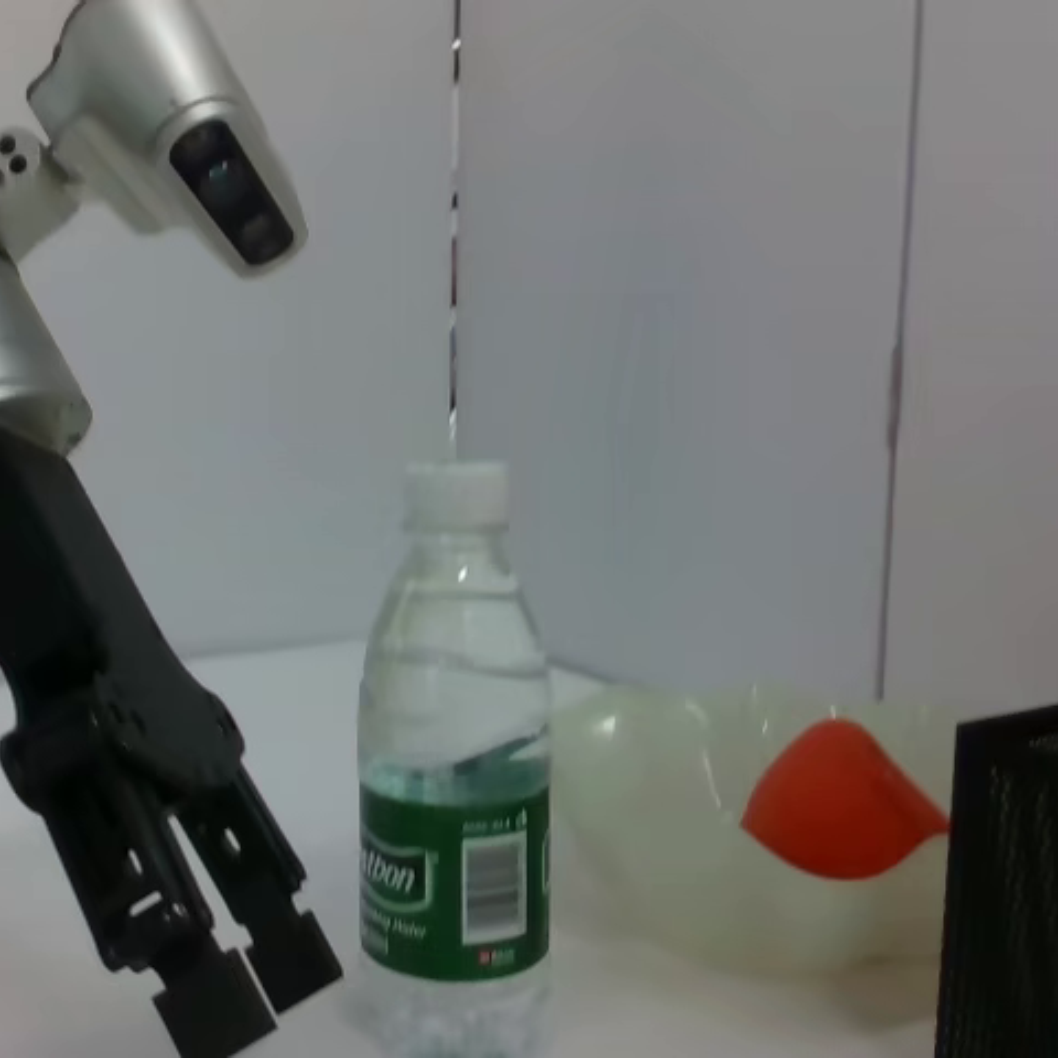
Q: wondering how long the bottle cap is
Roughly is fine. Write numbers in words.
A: Three centimetres.
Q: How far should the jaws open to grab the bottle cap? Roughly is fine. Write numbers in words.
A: Two centimetres.
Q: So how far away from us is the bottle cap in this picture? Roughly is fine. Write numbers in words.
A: Thirty-nine centimetres.
